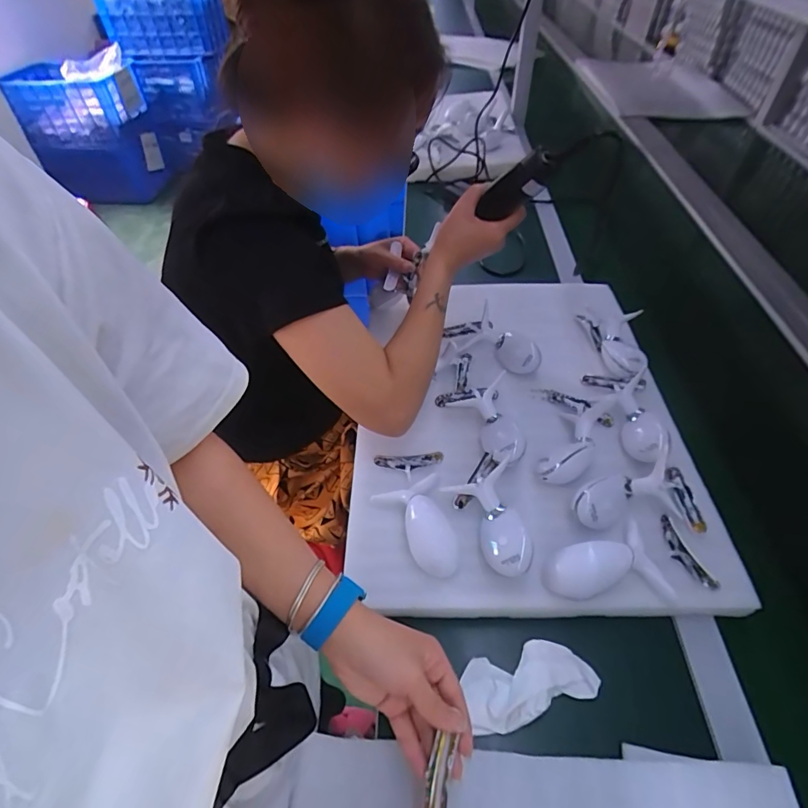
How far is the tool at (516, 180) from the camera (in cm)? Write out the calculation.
Edges: (544, 150), (481, 220)
Physical size across the line of sight ≈ 10.5 cm
Size in pixels = sqrt((544 - 481)^2 + (220 - 150)^2) = 94 px
Focal length ≈ 470 px
Distance = focal length * physical size / size in pixels = 470 * 10.5 / 94 = 52.5 cm
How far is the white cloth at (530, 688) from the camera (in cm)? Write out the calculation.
Edges: (469, 715), (596, 674)
Physical size across the line of sight ≈ 12.3 cm
Size in pixels = sqrt((596 - 469)^2 + (715 - 674)^2) = 133 px
Distance = focal length * physical size / size in pixels = 470 * 12.3 / 133 = 43.5 cm
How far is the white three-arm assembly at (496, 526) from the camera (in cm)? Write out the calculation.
Edges: (468, 483), (518, 576)
Physical size across the line of sight ≈ 11.2 cm
Size in pixels = sqrt((518 - 468)^2 + (576 - 483)^2) = 106 px
Distance = focal length * physical size / size in pixels = 470 * 11.2 / 106 = 49.7 cm
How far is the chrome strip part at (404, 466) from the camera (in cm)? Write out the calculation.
Edges: (374, 462), (443, 458)
Physical size across the line of sight ≈ 8.3 cm
Size in pixels = sqrt((443 - 374)^2 + (462 - 458)^2) = 69 px
Distance = focal length * physical size / size in pixels = 470 * 8.3 / 69 = 56.5 cm
